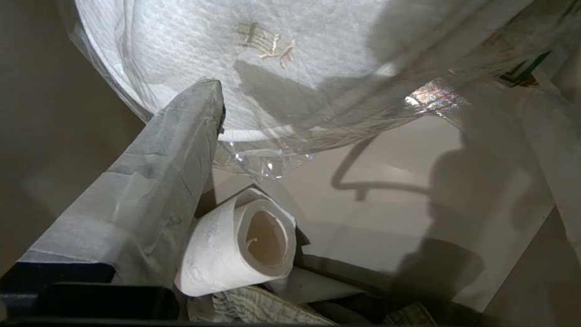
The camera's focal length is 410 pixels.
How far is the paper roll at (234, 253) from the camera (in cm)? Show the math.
Real span ≈ 6.5 cm
Edges: (223, 202), (242, 287)
Apparent span = √((242 - 223)² + (287 - 202)²) = 87 px
Distance = focal length · real span / apparent span = 410 · 6.5 / 87 = 30.6 cm
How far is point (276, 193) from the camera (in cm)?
31.9
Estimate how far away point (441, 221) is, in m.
0.275
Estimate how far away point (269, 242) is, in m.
0.313
